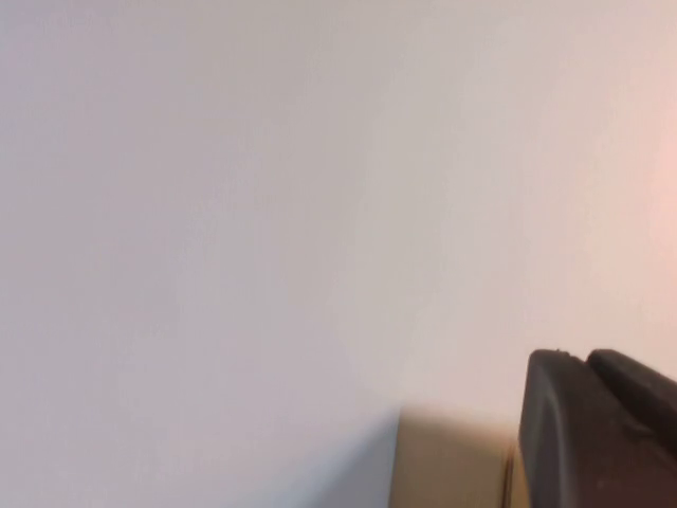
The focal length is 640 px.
How much distance separates the camera from the spot at column 652, row 487 (mm)? Answer in JSON. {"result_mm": 72}
How much distance separates the camera from the spot at column 538, row 490 (mm)? Answer in JSON. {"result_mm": 106}
How much distance separates the camera from the spot at column 623, row 460 (mm)? Answer in JSON. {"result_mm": 78}
